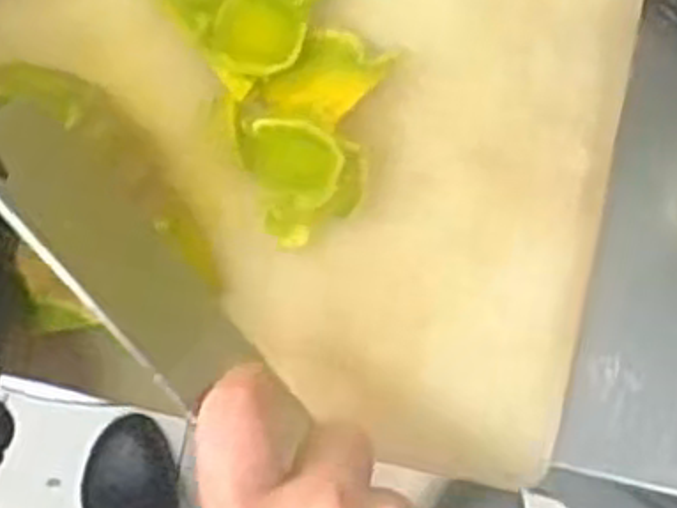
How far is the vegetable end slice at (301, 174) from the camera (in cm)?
48.3
